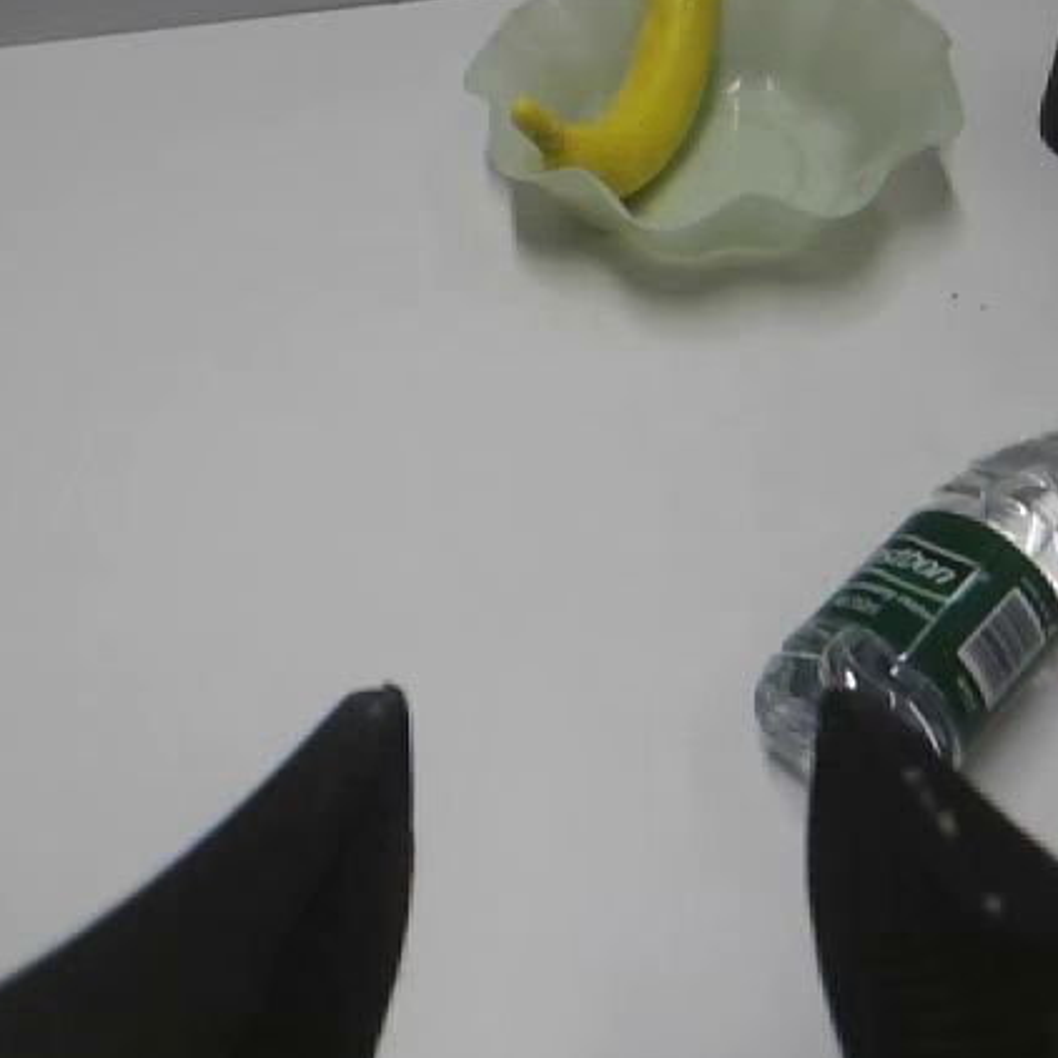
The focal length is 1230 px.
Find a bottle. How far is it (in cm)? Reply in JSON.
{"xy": [981, 592], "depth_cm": 35.3}
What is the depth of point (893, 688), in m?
0.336
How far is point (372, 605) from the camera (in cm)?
42.8
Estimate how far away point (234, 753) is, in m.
0.394
